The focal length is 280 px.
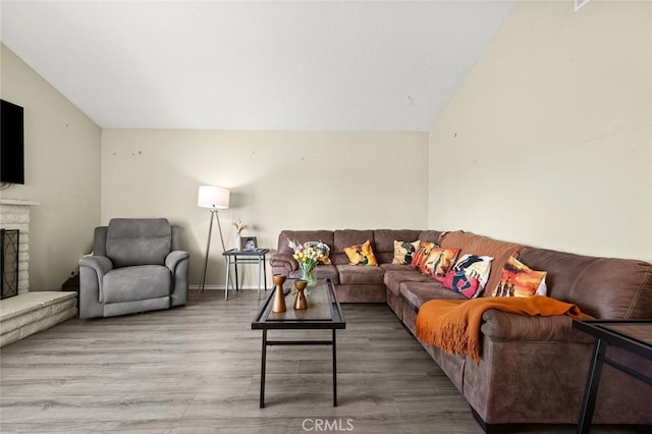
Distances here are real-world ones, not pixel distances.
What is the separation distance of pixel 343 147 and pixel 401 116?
959 millimetres

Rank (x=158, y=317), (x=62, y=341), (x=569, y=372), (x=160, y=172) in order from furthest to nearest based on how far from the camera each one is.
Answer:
(x=160, y=172) → (x=158, y=317) → (x=62, y=341) → (x=569, y=372)

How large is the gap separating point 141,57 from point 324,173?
262 cm

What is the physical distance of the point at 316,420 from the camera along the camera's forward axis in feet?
5.07

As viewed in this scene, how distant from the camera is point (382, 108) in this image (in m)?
3.91

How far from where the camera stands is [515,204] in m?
2.56

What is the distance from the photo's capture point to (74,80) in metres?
3.35

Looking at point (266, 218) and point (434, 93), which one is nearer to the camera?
point (434, 93)

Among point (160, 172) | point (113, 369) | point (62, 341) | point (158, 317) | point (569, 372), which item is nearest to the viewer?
point (569, 372)

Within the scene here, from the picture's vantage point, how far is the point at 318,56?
3062mm

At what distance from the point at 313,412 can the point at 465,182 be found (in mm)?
2967

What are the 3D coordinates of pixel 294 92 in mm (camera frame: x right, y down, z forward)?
(-395, -1585, 3578)

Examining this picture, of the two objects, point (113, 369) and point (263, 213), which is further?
point (263, 213)

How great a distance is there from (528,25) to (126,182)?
5.18 m

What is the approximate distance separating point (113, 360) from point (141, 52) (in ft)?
9.78

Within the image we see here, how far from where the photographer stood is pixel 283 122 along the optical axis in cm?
418

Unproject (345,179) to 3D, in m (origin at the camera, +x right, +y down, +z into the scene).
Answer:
(0.31, -0.58, 4.43)

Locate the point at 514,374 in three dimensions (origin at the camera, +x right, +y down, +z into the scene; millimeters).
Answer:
(949, 790, 1415)

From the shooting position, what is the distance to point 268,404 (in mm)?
1665

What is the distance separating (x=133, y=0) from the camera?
2.49 m

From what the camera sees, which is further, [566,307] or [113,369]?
[113,369]

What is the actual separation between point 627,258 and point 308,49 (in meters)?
3.09

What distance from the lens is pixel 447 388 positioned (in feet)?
5.99
